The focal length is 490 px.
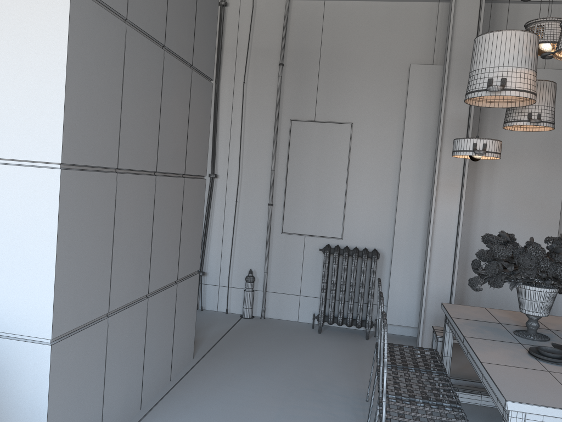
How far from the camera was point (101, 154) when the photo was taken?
255 centimetres

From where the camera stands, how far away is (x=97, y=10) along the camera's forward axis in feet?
7.84

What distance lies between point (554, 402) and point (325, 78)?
14.0 ft

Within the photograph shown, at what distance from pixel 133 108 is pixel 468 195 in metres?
3.74

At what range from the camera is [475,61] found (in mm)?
3013

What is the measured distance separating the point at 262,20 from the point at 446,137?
2.54 metres

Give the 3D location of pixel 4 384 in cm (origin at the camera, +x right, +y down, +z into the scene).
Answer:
(-132, 82, 232)

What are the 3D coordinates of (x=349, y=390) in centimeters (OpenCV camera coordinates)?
(55, 144, 390)

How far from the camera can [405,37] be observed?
5.40 meters

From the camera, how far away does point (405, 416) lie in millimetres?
3529

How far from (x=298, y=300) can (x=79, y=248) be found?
3.63m

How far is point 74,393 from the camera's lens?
2498 millimetres

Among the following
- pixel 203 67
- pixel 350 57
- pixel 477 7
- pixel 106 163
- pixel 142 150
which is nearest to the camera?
pixel 106 163

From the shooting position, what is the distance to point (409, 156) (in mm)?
5283

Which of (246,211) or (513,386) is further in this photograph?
(246,211)

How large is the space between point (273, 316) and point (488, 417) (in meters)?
2.74

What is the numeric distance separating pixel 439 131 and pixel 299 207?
5.87ft

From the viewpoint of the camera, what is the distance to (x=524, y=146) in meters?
5.08

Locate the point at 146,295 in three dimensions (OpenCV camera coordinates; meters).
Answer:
(-0.91, 0.57, 3.27)

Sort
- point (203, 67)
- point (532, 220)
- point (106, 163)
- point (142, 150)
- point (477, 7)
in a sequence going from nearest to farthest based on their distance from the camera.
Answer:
point (106, 163), point (142, 150), point (203, 67), point (477, 7), point (532, 220)

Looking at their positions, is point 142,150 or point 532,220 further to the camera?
point 532,220

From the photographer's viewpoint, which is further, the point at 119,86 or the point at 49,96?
the point at 119,86

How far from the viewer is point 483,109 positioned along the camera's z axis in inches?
202
